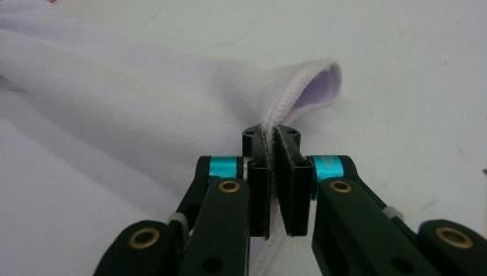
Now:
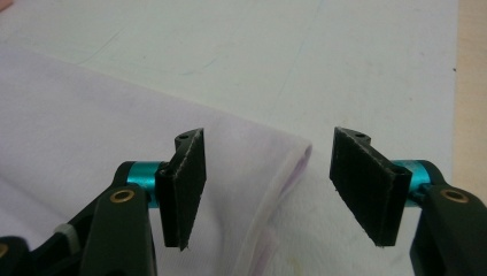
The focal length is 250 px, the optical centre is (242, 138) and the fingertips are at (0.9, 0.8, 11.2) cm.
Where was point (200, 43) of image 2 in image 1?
[233, 19]
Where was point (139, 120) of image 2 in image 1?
[176, 77]
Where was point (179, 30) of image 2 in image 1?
[213, 9]
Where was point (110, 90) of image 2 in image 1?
[151, 56]
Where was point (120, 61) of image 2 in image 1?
[159, 35]
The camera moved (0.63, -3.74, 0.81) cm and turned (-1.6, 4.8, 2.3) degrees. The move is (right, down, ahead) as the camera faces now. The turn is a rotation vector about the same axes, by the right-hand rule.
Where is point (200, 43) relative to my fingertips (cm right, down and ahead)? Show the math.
In image 1: (233, 19)
Lens distortion: small
With the camera's turn undone = (233, 19) rotated by (1.6, -4.8, -2.3) degrees = (207, 10)
Shift in y = 10 − 43 = -33 px
Pixels from centre = 10 − 138 = -128 px
Depth = (focal length × move down − pixels from centre × move ahead) ÷ shift = (250 × (-3.74) − (-128) × 0.81) ÷ (-33) = (-935 − (-103.68)) ÷ (-33) = -831.32 ÷ (-33) = 25.2 cm
Right of the camera = (x − centre x) × depth ÷ focal length = (200 − 242) × 25.2 ÷ 250 = -4.2 cm
Down from the camera = (y − centre y) × depth ÷ focal length = (43 − 138) × 25.2 ÷ 250 = -9.6 cm
From the fingertips = (right, down, depth) − fingertips = (-4.2, -9.6, 25.2) − (0.9, 0.8, 11.2) = (-5.1, -10.4, 14.0) cm
Between the fingers? no
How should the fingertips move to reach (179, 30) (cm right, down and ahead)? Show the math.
In image 1: (213, 9)
Lens distortion: small
With the camera's turn undone = (213, 9) rotated by (1.6, -4.8, -2.3) degrees = (185, 0)
Shift in y = 0 − 30 = -30 px
Pixels from centre = 0 − 138 = -138 px
Depth = (focal length × move down − pixels from centre × move ahead) ÷ shift = (250 × (-3.74) − (-138) × 0.81) ÷ (-30) = (-935 − (-111.78)) ÷ (-30) = -823.22 ÷ (-30) = 27.4 cm
Right of the camera = (x − centre x) × depth ÷ focal length = (179 − 242) × 27.4 ÷ 250 = -6.9 cm
Down from the camera = (y − centre y) × depth ÷ focal length = (30 − 138) × 27.4 ÷ 250 = -11.8 cm
From the fingertips = (right, down, depth) − fingertips = (-6.9, -11.8, 27.4) − (0.9, 0.8, 11.2) = (-7.8, -12.6, 16.2) cm
Between the fingers? no
